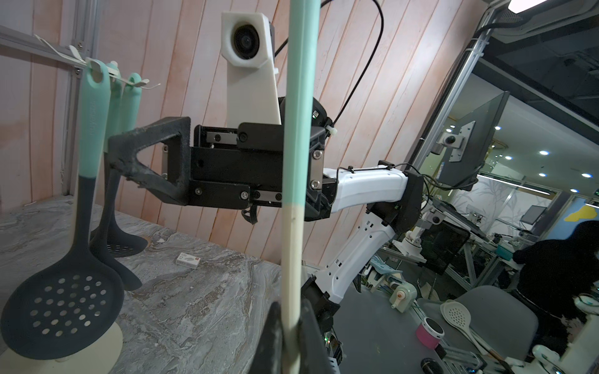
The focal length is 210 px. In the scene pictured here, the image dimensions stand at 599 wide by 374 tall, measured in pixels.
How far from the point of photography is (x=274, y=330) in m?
0.073

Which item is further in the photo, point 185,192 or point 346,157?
point 346,157

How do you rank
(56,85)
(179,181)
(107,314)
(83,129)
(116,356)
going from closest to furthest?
1. (179,181)
2. (83,129)
3. (107,314)
4. (116,356)
5. (56,85)

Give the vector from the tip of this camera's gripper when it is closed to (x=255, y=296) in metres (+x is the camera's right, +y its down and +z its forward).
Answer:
(-0.104, 0.217, 0.474)

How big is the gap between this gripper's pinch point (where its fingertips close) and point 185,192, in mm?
116

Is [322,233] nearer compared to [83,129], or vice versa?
[83,129]

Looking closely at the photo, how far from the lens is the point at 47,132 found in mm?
564

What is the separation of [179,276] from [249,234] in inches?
10.88

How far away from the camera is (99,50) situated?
1.924 feet

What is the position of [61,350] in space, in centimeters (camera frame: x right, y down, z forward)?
(-27.9, 17.9, 25.0)

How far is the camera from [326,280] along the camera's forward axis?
451 mm

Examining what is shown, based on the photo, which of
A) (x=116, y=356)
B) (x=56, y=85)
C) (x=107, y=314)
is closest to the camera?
(x=107, y=314)

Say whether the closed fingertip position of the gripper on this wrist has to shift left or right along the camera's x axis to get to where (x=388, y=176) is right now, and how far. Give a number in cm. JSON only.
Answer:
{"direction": "right", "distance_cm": 17.3}

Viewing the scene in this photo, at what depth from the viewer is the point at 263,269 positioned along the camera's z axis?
682mm

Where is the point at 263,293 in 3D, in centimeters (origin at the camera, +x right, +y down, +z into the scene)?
(-8.7, 26.9, 59.2)

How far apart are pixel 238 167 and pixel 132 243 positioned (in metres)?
0.294

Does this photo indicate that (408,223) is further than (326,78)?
No

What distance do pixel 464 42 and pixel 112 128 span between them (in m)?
0.896

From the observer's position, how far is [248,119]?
178 millimetres

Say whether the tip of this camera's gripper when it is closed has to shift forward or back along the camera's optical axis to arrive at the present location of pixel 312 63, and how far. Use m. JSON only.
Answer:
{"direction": "back", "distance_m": 0.039}

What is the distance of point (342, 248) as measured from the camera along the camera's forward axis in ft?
1.554

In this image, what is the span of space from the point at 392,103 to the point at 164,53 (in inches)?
27.75

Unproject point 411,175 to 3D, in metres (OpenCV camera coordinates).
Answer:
(0.226, -0.029, 0.404)

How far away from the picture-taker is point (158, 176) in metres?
0.126

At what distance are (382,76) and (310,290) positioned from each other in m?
0.627

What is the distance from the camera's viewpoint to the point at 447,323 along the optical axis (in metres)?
1.037

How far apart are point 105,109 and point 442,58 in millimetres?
837
